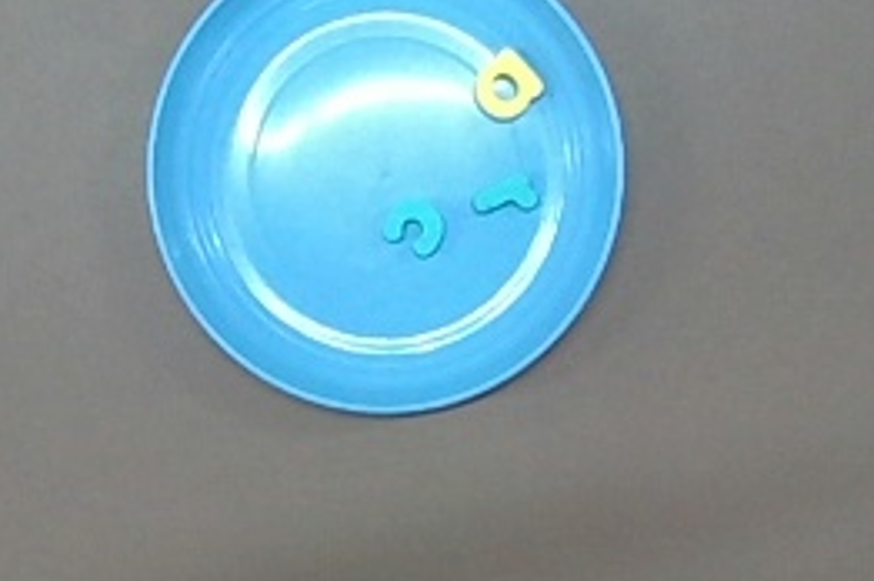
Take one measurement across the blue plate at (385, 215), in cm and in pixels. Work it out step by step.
Real size: about 19.6 cm
Edges: (151, 170), (622, 170)
Size in the image = 622 - 151 = 471 px
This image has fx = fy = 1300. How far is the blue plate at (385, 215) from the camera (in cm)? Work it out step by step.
Depth = focal length * real size / size in the image = 1300 * 19.6 / 471 = 54.1 cm
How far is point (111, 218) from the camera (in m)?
0.564
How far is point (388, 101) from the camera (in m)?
0.546
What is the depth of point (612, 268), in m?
0.562
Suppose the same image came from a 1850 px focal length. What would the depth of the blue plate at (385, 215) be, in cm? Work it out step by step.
Depth = focal length * real size / size in the image = 1850 * 19.6 / 471 = 77.0 cm
